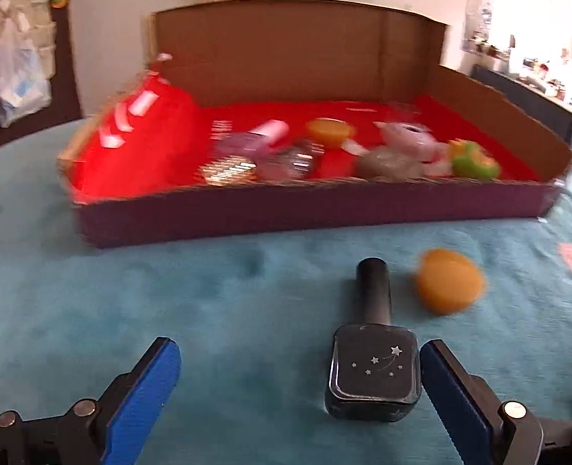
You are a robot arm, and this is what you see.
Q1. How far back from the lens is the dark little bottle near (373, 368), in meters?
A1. 0.098 m.

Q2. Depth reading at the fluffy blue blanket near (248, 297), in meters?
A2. 0.146 m.

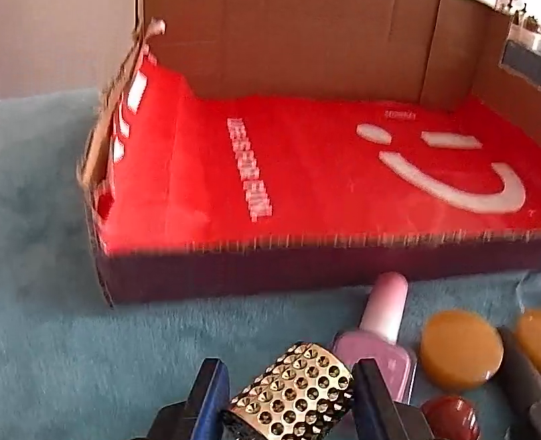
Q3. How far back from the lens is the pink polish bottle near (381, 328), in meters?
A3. 0.156 m.

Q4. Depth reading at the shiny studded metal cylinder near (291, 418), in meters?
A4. 0.097 m.

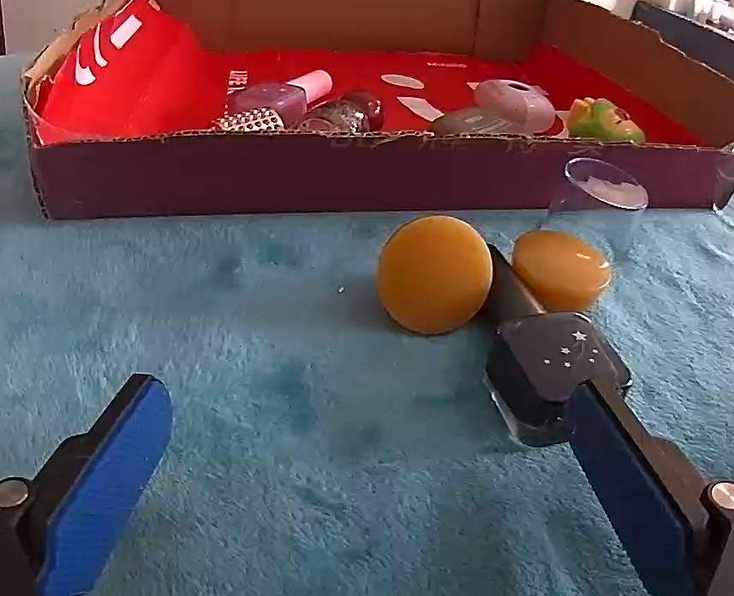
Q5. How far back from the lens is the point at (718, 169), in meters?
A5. 0.230 m.

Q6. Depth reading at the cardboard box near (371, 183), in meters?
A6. 0.204 m.

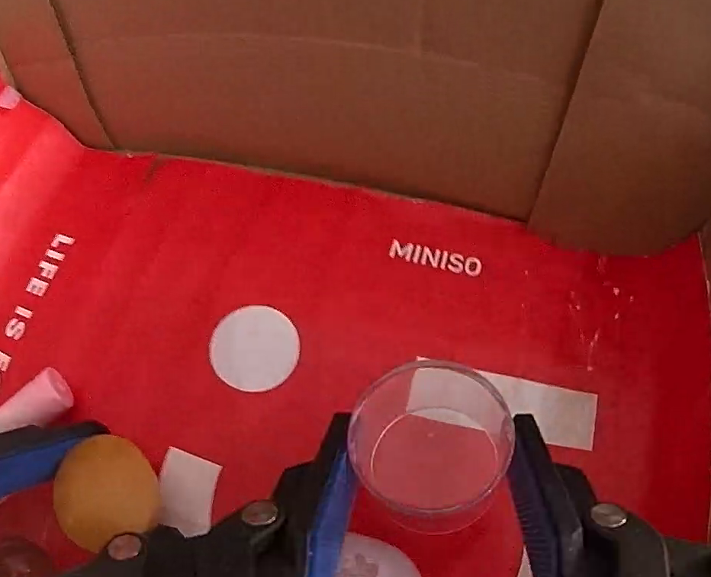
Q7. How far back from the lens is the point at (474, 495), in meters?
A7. 0.092 m.

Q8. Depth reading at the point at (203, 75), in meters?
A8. 0.162 m.

